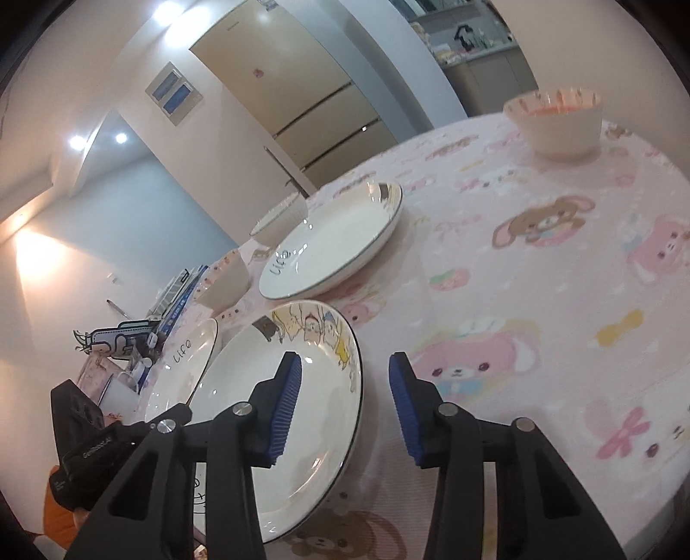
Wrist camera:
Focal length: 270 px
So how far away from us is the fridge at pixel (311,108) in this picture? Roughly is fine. The fridge at pixel (311,108) sits about 43 inches away.
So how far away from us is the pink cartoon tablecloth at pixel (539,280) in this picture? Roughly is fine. The pink cartoon tablecloth at pixel (539,280) sits about 5 inches away.
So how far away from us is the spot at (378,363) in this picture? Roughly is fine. The spot at (378,363) sits about 7 inches away.
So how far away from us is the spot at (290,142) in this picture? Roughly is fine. The spot at (290,142) sits about 48 inches away.
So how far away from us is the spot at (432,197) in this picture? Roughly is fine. The spot at (432,197) sits about 11 inches away.
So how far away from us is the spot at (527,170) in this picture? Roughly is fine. The spot at (527,170) sits about 8 inches away.
